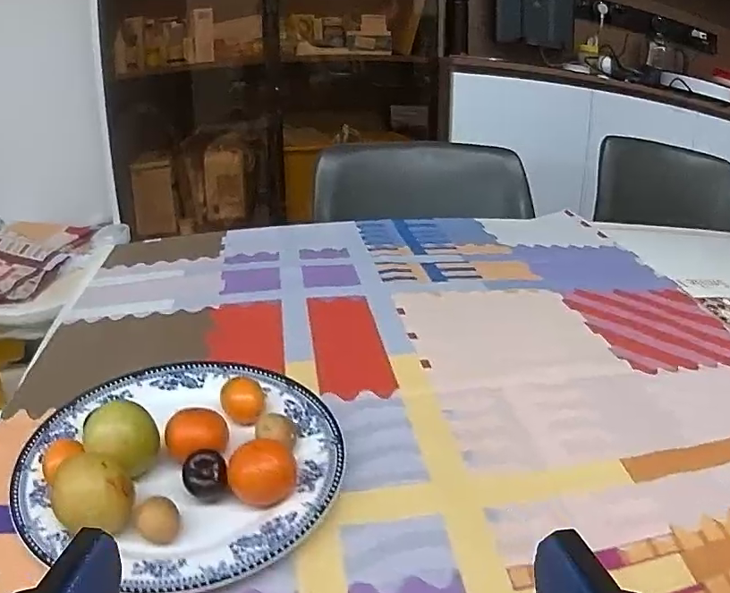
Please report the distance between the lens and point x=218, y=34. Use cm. 127.5 cm
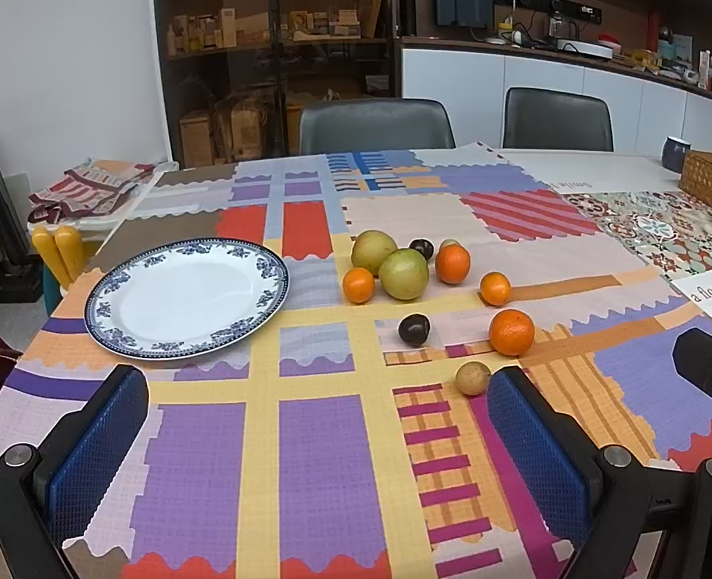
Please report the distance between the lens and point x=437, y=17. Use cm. 142.0 cm
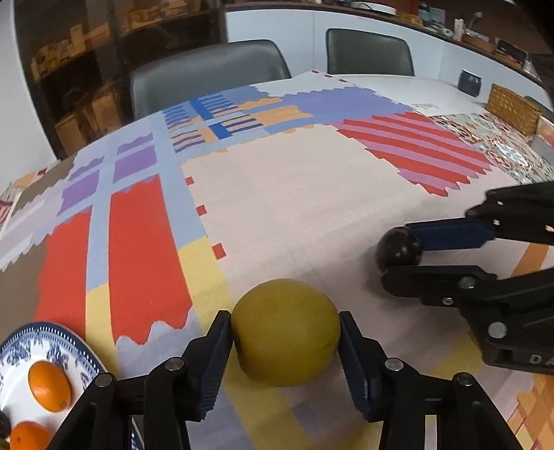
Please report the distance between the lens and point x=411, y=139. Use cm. 28.2 cm
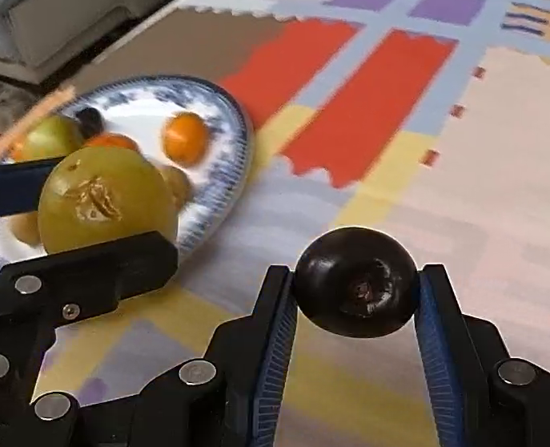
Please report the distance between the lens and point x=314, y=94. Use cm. 34.4 cm
